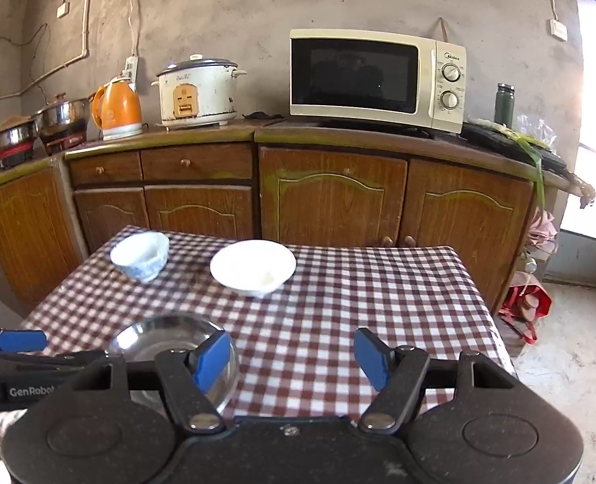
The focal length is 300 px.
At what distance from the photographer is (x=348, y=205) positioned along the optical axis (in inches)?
29.57

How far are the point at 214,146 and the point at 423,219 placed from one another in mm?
582

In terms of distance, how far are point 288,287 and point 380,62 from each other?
0.59 m

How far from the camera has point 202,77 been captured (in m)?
0.79

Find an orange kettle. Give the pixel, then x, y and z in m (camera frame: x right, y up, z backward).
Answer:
(116, 107), at (-0.653, 0.507, -0.862)

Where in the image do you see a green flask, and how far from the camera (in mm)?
(504, 104), 716 mm

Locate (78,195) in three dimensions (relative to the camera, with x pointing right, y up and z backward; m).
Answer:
(-0.838, 0.196, -0.909)

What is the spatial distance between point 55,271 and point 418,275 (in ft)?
4.32

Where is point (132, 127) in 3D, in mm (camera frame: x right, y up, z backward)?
(-607, 439, -928)

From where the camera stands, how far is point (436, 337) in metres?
0.43

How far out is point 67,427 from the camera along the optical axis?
0.131ft

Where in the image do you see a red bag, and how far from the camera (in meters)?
[530, 303], 0.885 meters

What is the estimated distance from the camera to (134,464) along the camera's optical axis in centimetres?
3.6

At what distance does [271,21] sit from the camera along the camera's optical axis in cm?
96.9

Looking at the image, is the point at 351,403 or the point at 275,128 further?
the point at 275,128

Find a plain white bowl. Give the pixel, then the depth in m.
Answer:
(252, 265), 0.578 m

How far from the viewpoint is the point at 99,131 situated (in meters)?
1.06

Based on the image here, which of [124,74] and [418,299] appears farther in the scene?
[124,74]

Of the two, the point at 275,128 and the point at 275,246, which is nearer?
the point at 275,246

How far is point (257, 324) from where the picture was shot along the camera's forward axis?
467 millimetres

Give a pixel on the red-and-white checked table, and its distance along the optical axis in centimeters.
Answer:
(370, 303), 51.9 centimeters

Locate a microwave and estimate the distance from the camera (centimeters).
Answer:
[374, 76], 66.0 centimeters

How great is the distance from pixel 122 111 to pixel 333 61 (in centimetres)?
75.5
